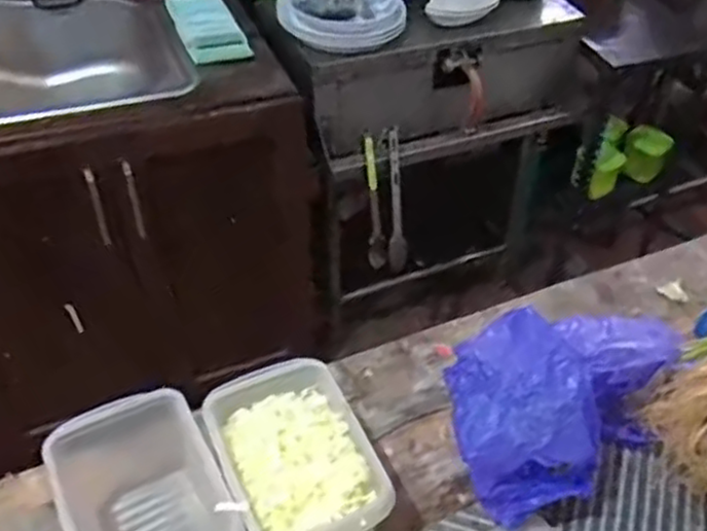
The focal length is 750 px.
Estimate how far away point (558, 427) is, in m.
0.582
